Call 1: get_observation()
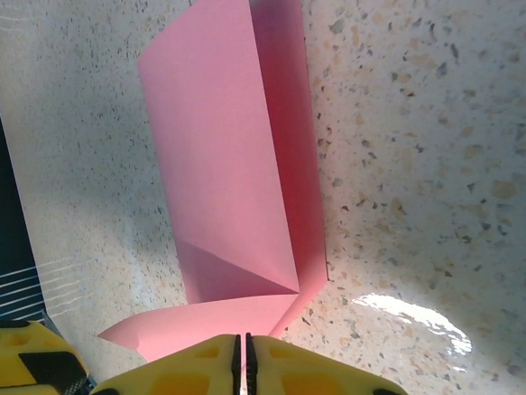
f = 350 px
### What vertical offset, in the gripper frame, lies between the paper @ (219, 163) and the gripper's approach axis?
3.0 cm up

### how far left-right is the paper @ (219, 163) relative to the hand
0.9 cm to the left

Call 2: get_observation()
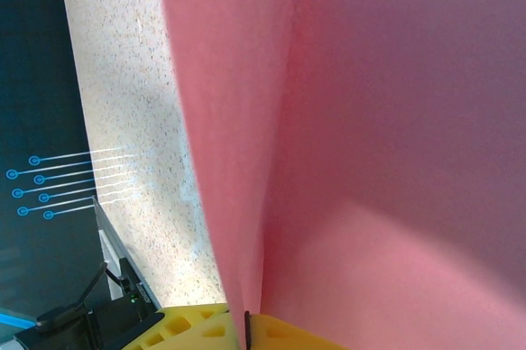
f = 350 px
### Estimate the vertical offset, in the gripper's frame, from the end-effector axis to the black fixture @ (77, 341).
25.0 cm down

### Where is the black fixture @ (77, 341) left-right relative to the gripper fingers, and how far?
19.0 cm to the left

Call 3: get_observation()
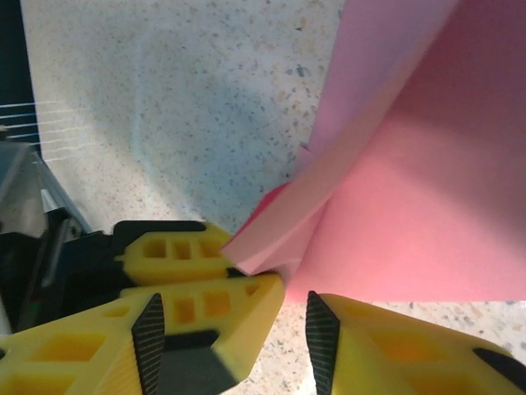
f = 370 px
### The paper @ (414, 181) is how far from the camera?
~11.9 cm

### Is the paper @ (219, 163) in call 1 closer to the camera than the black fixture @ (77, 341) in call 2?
yes

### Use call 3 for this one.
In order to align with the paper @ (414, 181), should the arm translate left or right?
right

